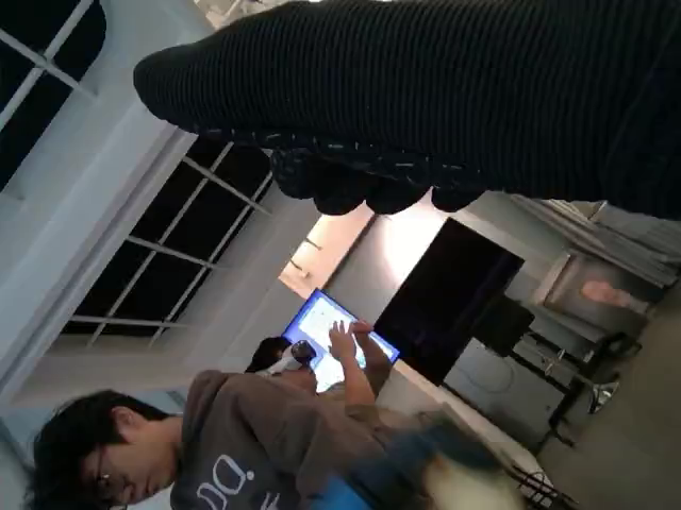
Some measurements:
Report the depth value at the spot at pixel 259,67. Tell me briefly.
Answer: The spot at pixel 259,67 sits about 0.076 m away.
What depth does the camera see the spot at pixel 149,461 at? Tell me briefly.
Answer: 0.708 m.
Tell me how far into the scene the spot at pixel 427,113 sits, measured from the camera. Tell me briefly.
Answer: The camera is 0.066 m from the spot at pixel 427,113.
